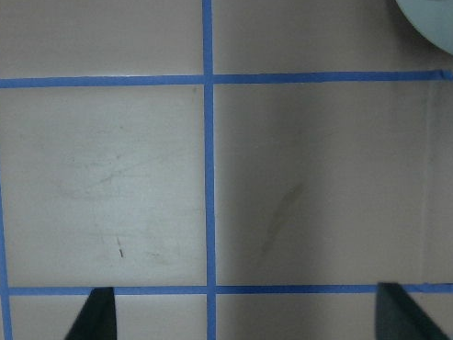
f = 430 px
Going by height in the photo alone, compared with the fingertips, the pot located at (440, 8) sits higher.
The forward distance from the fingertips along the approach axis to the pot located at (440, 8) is 20.5 cm.
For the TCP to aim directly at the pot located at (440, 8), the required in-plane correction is 17.9 cm right and 14.8 cm up.
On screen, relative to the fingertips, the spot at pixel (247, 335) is lower.
